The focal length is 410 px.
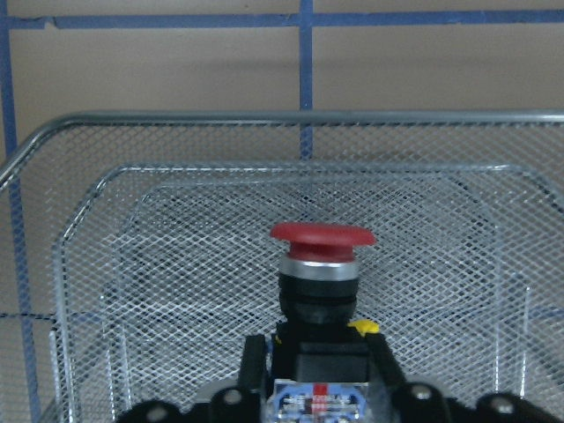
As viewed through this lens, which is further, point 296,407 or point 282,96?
point 282,96

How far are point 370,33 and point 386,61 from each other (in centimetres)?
2.4

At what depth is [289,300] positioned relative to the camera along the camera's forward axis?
157 mm

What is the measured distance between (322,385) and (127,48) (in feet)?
0.960

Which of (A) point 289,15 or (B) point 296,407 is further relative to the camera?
(A) point 289,15

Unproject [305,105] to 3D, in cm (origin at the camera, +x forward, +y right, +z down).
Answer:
(32.2, 1.7, -8.4)

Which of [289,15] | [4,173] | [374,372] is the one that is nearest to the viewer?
[374,372]

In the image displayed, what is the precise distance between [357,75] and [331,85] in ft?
0.070

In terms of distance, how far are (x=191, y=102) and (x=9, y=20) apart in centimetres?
15.7

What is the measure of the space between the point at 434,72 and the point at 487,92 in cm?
4.4

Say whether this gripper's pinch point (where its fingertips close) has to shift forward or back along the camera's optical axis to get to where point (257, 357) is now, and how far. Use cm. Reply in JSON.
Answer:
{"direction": "back", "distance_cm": 2.2}

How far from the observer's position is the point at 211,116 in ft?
0.554

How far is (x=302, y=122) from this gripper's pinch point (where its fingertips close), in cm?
9.5

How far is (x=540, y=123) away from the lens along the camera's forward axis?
0.541 feet

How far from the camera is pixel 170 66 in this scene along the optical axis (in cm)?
32.1

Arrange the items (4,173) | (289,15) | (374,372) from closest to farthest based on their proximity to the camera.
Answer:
(374,372)
(4,173)
(289,15)

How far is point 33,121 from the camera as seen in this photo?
328 mm

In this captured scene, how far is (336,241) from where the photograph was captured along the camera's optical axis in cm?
15.4

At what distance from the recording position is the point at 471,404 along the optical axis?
1.061 ft

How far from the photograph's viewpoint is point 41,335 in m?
0.348

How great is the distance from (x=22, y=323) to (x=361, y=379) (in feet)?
1.067

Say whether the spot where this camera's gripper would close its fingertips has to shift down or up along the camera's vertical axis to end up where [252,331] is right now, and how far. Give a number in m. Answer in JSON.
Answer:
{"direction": "down", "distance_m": 0.038}

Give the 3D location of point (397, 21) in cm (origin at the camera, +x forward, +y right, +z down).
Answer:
(31.3, 8.7, -14.6)

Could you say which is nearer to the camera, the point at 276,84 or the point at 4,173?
the point at 4,173

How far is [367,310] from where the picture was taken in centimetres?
31.8

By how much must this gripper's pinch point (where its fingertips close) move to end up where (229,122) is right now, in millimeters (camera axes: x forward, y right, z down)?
(9, -34, -94)

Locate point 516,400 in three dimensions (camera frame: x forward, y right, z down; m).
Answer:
(0.104, 0.059, 0.048)
